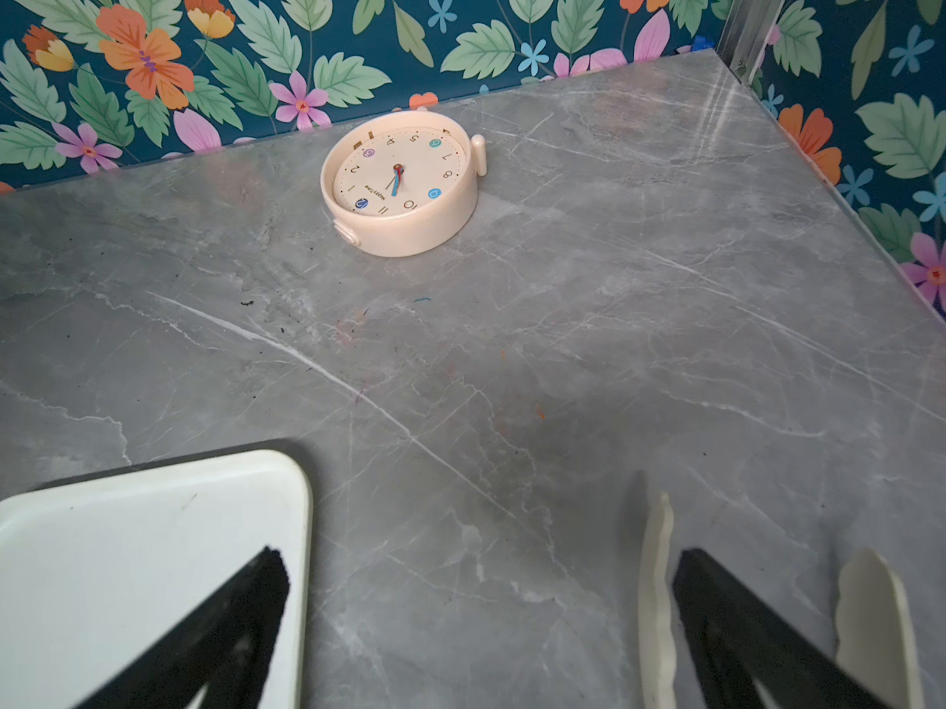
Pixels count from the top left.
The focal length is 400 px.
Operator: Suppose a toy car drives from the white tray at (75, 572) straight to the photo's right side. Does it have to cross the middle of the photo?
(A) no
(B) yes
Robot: (B)
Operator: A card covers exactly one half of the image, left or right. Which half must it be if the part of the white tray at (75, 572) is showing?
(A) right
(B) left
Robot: (A)
